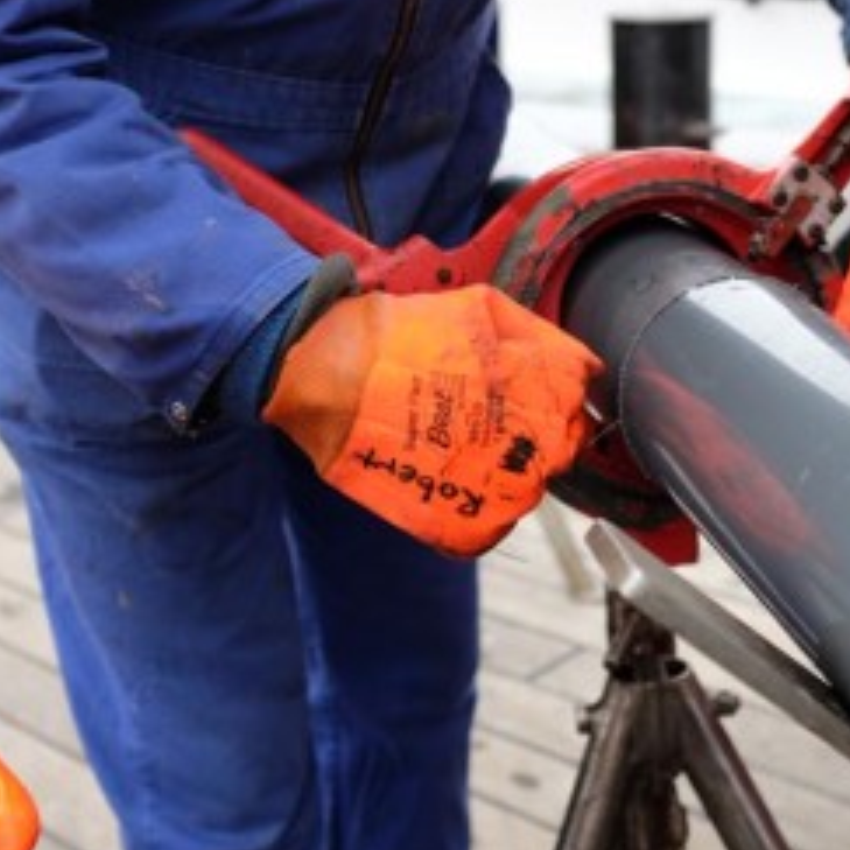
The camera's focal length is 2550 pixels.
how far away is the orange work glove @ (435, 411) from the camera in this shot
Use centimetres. Roughly 111.5 centimetres
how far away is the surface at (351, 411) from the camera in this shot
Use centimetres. Roughly 112.4 centimetres
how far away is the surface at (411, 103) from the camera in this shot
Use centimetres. Roughly 134.7 centimetres
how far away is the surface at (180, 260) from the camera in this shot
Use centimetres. Roughly 113.0 centimetres
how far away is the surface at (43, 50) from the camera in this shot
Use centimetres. Roughly 114.8 centimetres
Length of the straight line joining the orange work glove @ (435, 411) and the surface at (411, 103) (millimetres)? Roughly 283 millimetres
